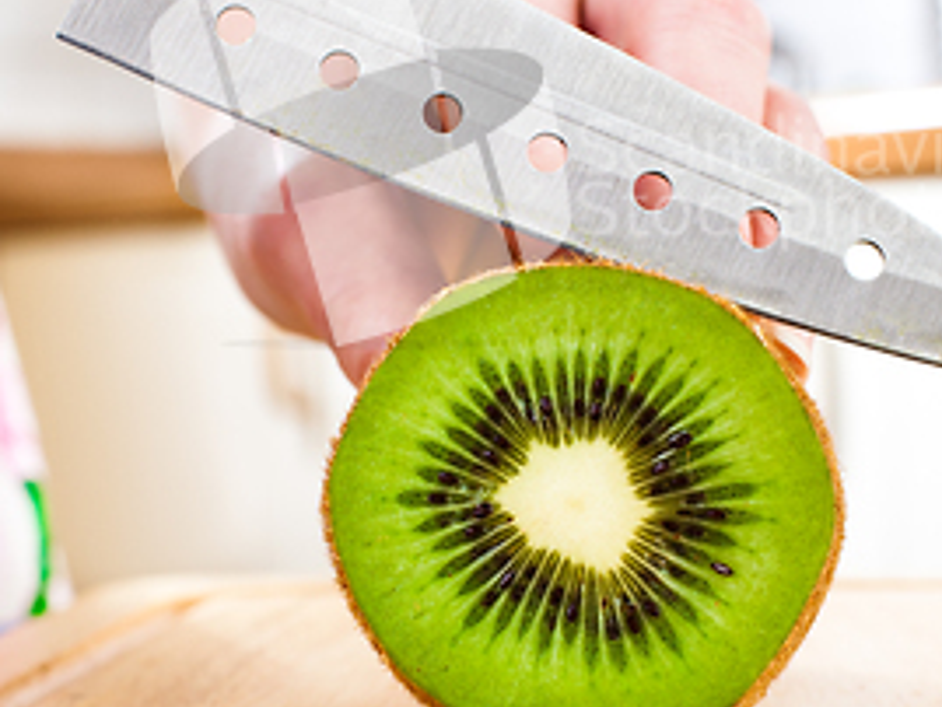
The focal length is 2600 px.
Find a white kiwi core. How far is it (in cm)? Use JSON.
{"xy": [576, 502], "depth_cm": 25.6}
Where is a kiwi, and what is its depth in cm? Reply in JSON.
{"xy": [583, 512], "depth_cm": 25.6}
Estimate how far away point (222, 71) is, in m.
0.261
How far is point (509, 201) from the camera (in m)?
0.263
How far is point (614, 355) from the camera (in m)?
0.254
